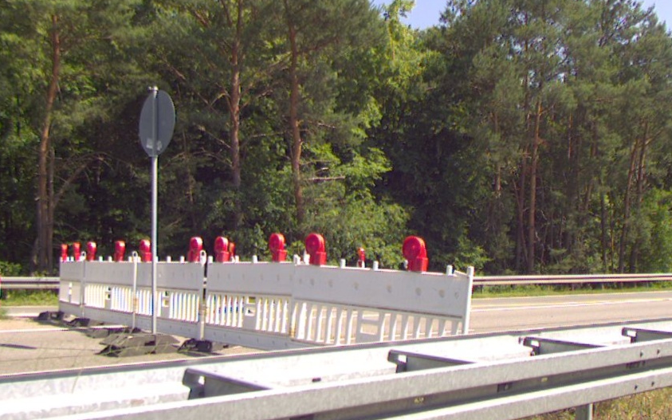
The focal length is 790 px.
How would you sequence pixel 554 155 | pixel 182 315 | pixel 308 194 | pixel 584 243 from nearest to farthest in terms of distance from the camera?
pixel 182 315 → pixel 308 194 → pixel 554 155 → pixel 584 243

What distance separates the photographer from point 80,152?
33.5m

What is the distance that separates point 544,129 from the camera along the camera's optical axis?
43.1 meters

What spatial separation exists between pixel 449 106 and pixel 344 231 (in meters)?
9.64

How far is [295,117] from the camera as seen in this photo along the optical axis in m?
30.6

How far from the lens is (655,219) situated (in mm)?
47223

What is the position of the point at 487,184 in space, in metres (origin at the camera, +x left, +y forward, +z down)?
(-7.80, 41.47, -1.24)

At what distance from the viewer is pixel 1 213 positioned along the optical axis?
1486 inches

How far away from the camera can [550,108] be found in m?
40.7

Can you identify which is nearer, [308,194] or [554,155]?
[308,194]

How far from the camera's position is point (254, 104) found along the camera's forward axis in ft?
112

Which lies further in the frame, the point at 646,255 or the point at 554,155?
the point at 646,255

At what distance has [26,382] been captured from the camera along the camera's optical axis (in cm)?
661

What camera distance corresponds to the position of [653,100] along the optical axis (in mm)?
42011

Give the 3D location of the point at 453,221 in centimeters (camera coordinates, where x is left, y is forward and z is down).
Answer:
(-573, 3911, 58)

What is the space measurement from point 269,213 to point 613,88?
1826 cm

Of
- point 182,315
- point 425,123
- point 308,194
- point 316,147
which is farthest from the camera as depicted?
point 425,123

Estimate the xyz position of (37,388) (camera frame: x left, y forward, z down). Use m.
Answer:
(2.46, 6.35, 1.41)

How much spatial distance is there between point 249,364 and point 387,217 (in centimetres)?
2700

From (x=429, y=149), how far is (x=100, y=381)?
1400 inches

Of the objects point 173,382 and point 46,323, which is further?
point 46,323

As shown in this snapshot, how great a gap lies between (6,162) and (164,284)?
3006cm

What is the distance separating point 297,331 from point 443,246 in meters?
30.5
